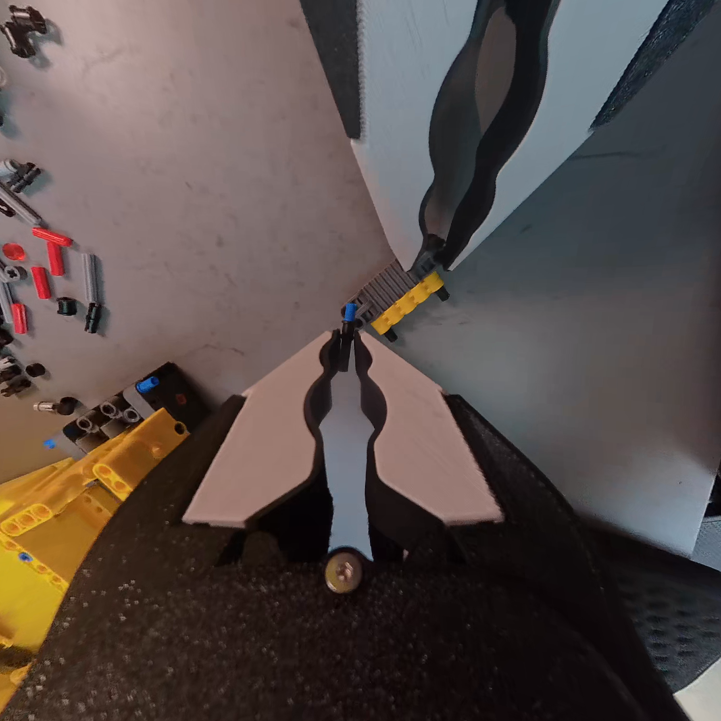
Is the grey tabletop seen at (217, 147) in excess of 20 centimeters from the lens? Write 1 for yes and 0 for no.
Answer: 0
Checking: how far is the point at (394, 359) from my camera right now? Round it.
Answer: 11 centimeters.
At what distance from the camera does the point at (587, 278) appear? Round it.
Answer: 16 centimeters.
